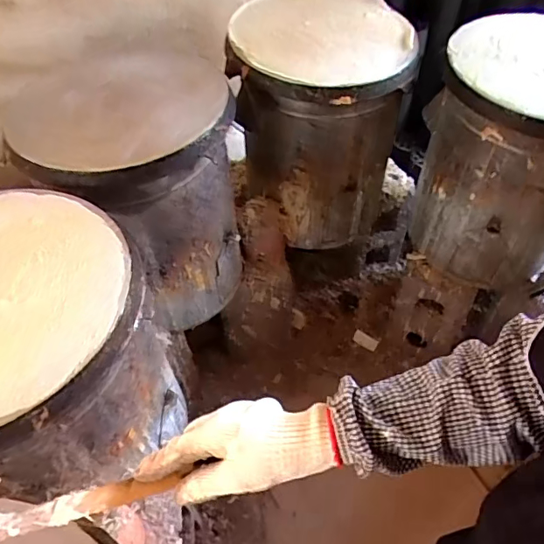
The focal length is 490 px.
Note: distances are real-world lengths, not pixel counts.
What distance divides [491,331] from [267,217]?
76.3cm

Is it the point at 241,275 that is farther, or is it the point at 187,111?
the point at 241,275

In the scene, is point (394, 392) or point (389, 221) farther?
point (389, 221)

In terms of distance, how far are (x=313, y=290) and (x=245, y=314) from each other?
377 millimetres

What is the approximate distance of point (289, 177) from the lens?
112.7 centimetres

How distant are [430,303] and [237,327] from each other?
1.758ft

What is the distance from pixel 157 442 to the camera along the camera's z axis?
840mm

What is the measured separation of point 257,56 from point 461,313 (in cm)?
80.7

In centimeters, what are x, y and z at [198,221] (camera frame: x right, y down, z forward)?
(-14.3, -9.7, 95.7)

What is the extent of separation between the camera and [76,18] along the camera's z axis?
3.609 ft

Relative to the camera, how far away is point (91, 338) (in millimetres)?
596

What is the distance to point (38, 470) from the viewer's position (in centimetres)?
63.9

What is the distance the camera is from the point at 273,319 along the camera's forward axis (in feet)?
4.468

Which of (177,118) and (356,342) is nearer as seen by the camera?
(177,118)

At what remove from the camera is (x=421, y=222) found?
125.7cm

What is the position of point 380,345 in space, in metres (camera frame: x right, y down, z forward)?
(0.339, 0.232, 1.538)

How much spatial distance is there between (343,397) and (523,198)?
0.799 meters

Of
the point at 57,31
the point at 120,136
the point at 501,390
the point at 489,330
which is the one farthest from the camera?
the point at 489,330

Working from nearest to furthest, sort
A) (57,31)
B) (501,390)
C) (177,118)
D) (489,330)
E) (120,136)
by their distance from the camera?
(501,390) < (120,136) < (177,118) < (57,31) < (489,330)

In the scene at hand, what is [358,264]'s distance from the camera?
1.676 metres

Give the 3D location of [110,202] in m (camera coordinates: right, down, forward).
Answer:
(-0.269, -0.116, 0.826)

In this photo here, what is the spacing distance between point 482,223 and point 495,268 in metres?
0.148

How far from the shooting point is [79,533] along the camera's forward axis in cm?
45.2
